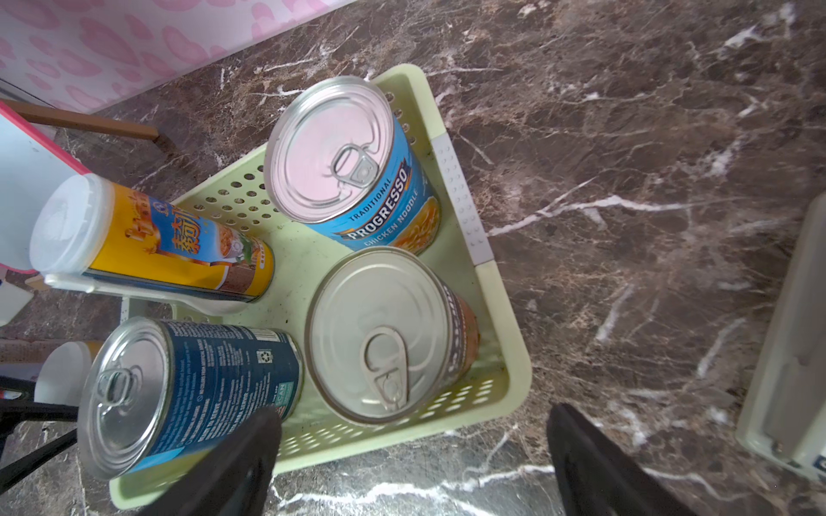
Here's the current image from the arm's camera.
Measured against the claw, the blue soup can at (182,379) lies left.
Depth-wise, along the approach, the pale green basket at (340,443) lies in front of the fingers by 3.6 cm.
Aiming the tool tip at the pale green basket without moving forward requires 3.9 cm to the left and 6.7 cm down.
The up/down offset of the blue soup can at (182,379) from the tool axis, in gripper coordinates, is 4.9 cm down.
